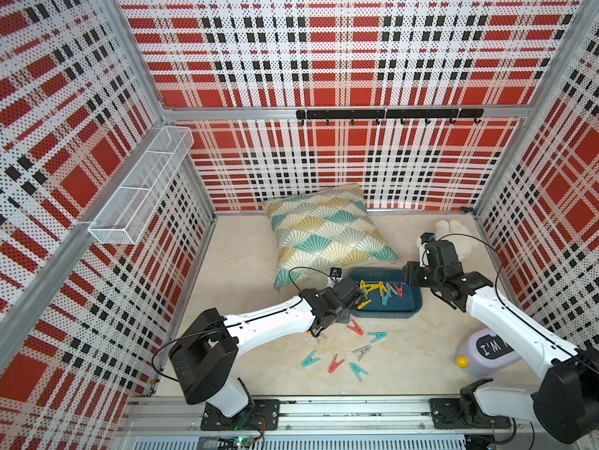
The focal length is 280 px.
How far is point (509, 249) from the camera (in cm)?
107.5
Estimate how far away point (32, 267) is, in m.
0.53
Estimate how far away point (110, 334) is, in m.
0.72
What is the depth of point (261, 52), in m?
0.80
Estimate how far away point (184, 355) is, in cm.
46.0
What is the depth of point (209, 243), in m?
1.15
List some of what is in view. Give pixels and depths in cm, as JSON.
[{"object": "metal base rail", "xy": [312, 430], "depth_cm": 73.6}, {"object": "white wire mesh shelf", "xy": [126, 216], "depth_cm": 70.6}]
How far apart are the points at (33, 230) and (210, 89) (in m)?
0.59
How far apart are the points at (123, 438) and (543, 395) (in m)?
0.96
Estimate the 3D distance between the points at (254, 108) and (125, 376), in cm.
87.1
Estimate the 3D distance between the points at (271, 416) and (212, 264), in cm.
58.4
